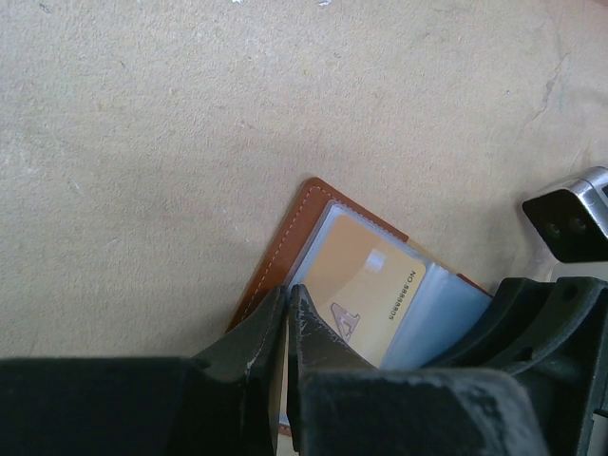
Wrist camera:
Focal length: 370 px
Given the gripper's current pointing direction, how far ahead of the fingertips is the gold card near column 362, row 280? About 0.012 m.
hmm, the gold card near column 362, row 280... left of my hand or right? Right.
